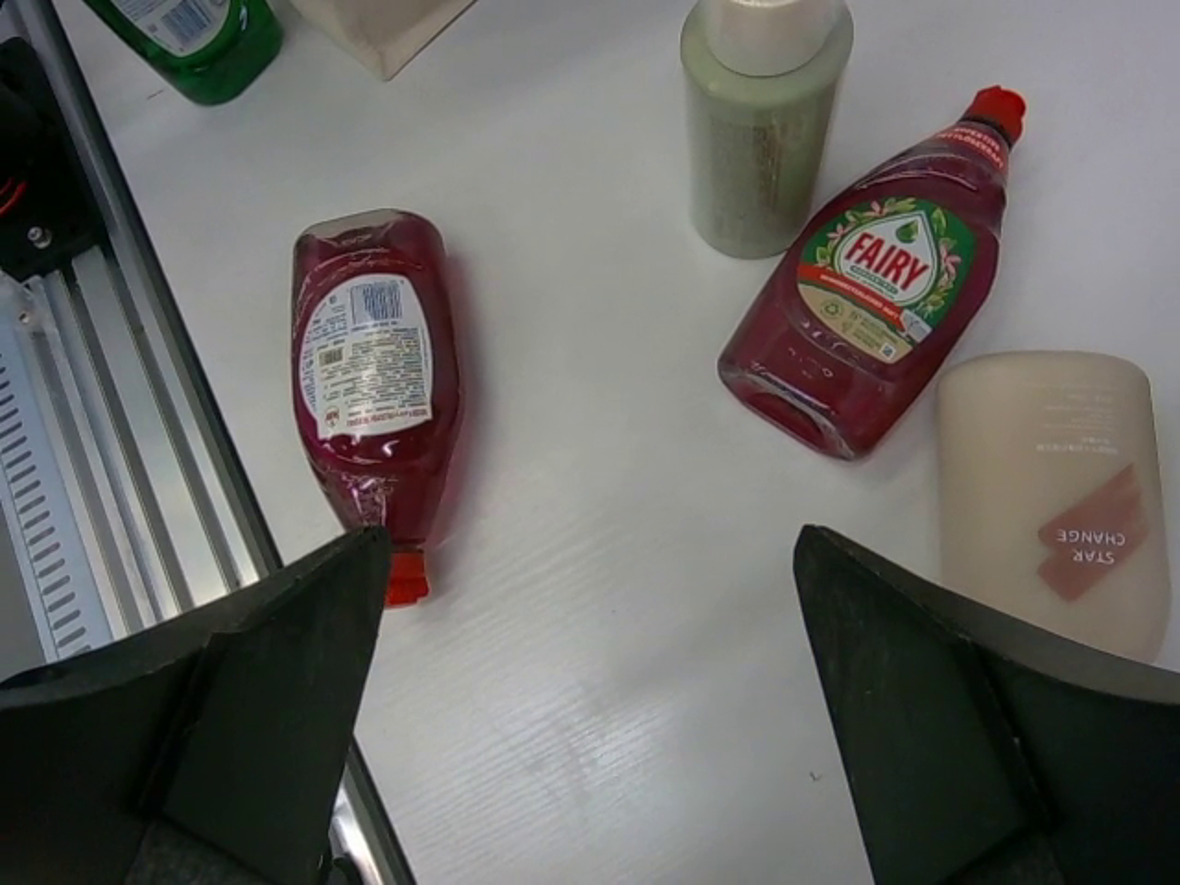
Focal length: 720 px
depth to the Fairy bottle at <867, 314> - 32.6 centimeters
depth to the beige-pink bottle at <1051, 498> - 28.2 centimeters
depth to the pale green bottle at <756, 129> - 29.8 centimeters
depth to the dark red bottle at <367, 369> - 35.9 centimeters
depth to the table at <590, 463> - 37.7 centimeters
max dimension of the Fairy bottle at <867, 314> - 20.6 centimeters
